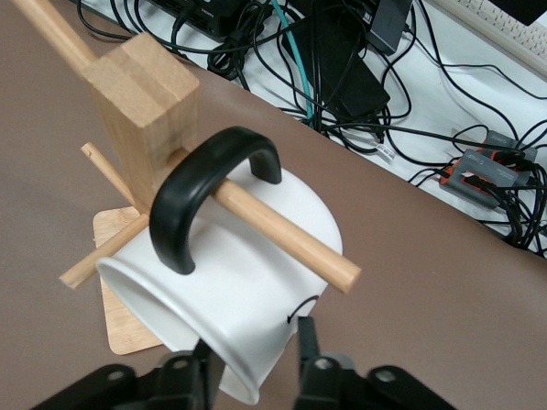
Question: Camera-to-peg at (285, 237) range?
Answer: About 0.109 meters.

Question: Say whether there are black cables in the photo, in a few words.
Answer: Yes, there are black cables.

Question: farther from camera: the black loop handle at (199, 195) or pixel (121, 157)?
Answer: Pixel (121, 157).

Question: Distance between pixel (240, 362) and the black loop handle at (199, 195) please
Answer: About 0.066 meters.

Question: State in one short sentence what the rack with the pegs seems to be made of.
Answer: The rack seems to be made of wood.

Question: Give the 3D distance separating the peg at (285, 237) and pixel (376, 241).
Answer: About 0.408 meters.

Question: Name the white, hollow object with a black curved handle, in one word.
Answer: Mug

